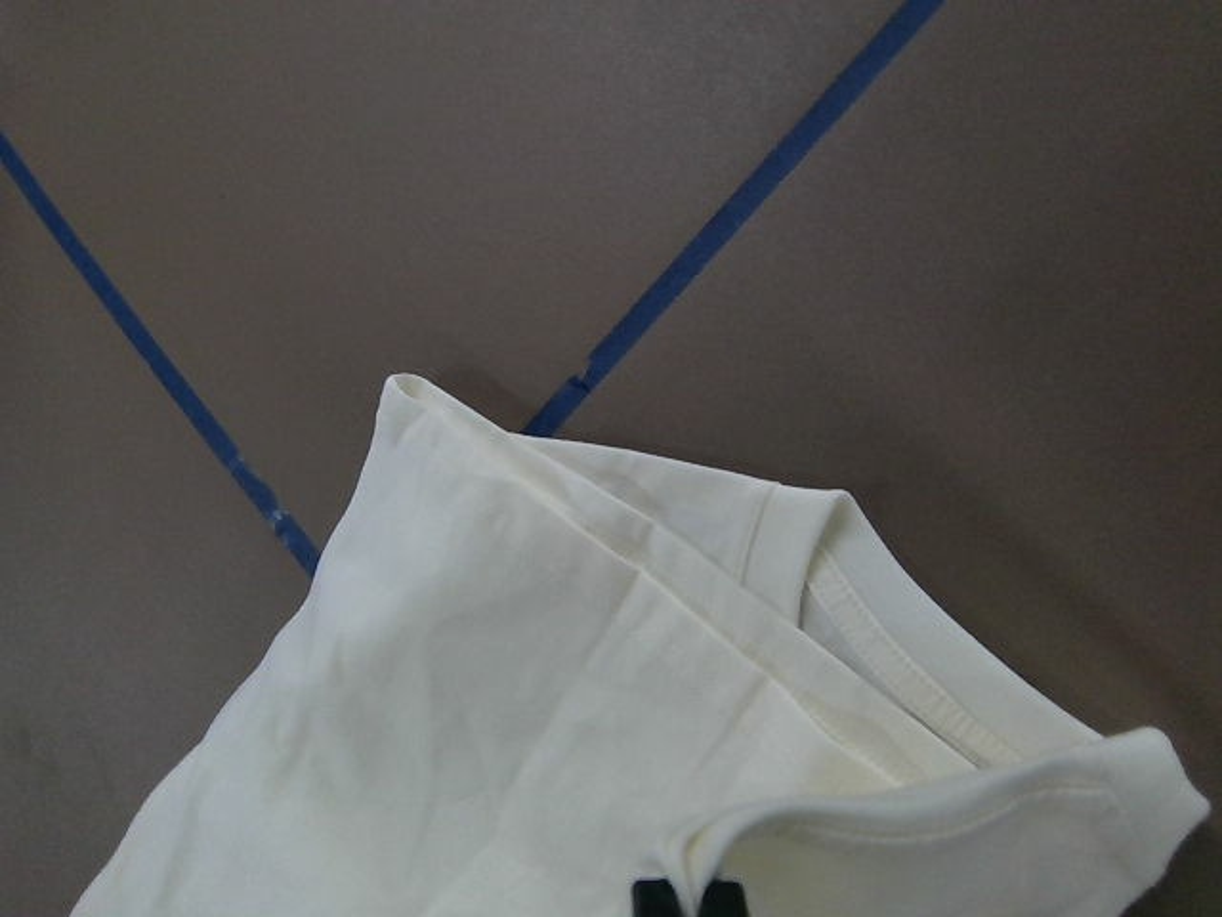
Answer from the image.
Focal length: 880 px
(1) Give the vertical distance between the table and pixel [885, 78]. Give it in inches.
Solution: 0.0
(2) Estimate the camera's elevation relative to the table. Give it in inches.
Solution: 11.4
